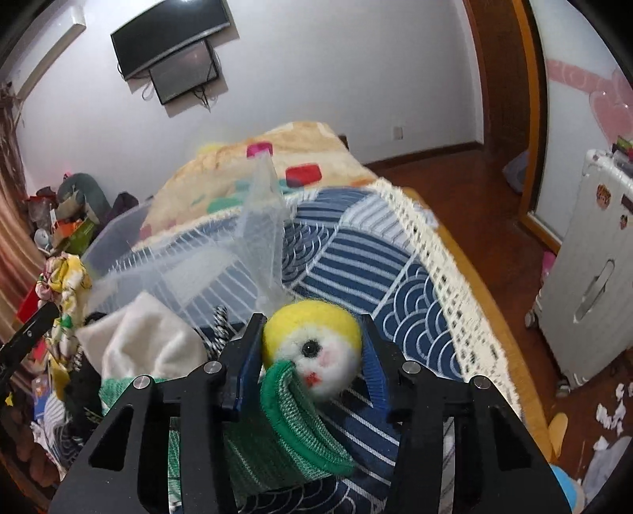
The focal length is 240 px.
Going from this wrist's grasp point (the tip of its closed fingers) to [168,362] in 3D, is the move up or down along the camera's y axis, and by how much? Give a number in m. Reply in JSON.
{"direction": "down", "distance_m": 0.020}

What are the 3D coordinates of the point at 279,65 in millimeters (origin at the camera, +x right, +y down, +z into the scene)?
(-175, -1163, 1087)

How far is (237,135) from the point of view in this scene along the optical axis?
4.350 feet

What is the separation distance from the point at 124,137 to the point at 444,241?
70.94 inches

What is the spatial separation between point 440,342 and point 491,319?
0.165 feet

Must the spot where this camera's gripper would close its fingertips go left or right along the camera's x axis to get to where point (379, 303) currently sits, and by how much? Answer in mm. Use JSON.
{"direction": "right", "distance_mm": 42}

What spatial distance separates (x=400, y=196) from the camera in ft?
0.811

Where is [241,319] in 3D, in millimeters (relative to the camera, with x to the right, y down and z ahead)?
(-50, 41, 170)

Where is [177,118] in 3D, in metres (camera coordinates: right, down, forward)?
(-0.815, -0.891, 1.148)

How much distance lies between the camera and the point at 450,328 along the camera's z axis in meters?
0.125

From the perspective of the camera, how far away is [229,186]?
0.262 m

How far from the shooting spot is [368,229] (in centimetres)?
19.3

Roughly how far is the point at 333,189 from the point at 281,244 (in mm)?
114

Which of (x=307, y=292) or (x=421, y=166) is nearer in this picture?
(x=307, y=292)

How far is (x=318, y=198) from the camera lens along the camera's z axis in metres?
0.268

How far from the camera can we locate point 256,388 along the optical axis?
0.086m

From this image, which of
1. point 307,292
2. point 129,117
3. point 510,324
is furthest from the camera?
point 129,117

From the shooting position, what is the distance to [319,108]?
1311 mm

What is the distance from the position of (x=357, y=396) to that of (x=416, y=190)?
1480mm

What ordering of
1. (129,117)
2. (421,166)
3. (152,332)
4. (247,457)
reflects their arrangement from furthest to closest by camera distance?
(421,166), (129,117), (152,332), (247,457)

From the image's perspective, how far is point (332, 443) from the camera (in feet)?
0.260

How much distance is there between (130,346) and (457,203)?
57.74 inches

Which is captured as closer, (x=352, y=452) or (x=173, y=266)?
(x=352, y=452)

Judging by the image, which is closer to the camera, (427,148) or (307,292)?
(307,292)

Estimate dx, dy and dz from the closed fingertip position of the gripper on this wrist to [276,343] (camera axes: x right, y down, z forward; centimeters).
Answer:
(-1.5, -0.3, -3.0)

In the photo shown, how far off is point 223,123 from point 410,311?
154.1 cm

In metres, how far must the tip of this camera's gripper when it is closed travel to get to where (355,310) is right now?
0.036
